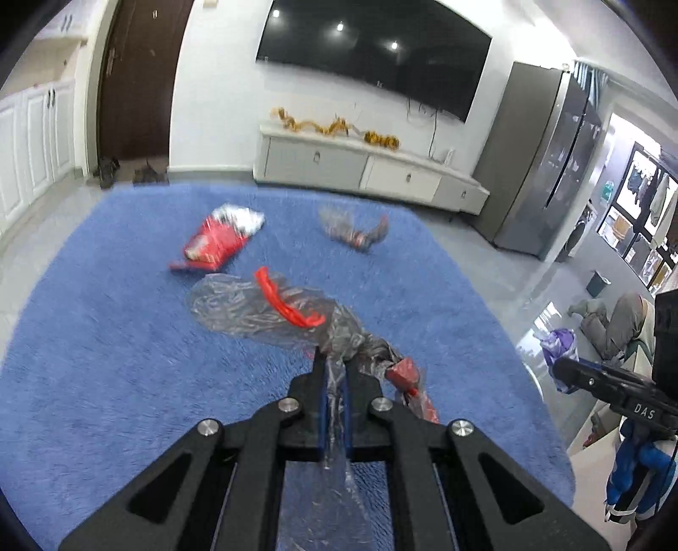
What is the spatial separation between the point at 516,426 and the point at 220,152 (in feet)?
5.963

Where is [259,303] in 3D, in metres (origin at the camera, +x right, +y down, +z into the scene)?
(-0.032, 0.008, 0.108)

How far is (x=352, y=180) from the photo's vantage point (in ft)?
4.913

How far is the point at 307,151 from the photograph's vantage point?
1.294m

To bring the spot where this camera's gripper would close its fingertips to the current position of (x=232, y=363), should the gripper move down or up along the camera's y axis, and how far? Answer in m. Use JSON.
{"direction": "down", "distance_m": 0.025}

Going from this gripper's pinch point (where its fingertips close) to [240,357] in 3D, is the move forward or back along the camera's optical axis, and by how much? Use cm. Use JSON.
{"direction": "forward", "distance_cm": 5.9}

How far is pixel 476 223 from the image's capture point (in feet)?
6.617

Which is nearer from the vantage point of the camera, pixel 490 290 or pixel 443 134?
pixel 490 290

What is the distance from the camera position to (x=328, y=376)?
0.099 meters

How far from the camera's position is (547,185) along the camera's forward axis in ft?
4.892

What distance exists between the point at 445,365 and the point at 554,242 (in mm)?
2853

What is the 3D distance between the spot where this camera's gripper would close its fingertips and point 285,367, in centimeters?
8.0

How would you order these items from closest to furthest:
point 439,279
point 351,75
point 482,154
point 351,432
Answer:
1. point 351,432
2. point 439,279
3. point 351,75
4. point 482,154

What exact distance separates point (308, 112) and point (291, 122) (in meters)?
0.181

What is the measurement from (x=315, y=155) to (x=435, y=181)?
88.2 cm

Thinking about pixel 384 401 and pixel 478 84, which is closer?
pixel 384 401

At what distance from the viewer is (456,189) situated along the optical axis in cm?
172.5

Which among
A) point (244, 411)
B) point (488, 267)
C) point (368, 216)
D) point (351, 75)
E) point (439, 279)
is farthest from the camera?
point (488, 267)

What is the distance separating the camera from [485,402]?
20.8 cm

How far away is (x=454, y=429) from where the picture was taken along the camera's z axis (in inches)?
2.46

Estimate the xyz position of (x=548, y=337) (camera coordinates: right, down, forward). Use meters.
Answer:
(0.177, 0.043, 0.160)

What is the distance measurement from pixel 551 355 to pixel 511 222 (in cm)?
204.2

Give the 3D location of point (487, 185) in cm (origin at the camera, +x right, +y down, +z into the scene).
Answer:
(130.7, -86.3, 185.4)

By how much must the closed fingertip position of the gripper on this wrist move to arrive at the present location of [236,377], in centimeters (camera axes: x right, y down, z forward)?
(-7.4, 3.4, 4.6)

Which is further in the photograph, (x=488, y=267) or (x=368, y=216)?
(x=488, y=267)

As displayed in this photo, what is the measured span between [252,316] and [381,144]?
1716 millimetres

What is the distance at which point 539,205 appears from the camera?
5.333ft
